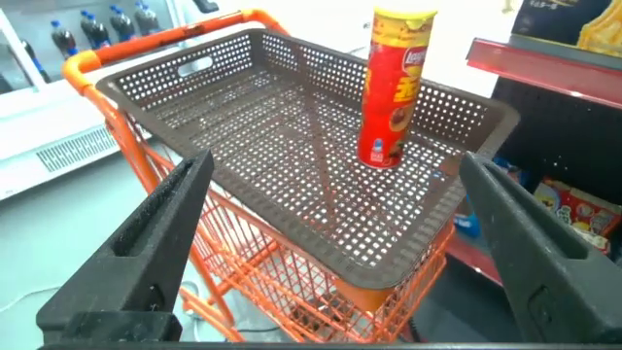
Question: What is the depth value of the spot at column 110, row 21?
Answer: 137.9 centimeters

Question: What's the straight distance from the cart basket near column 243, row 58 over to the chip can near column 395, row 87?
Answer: 39.9 centimeters

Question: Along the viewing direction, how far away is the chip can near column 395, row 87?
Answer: 35.4 centimeters

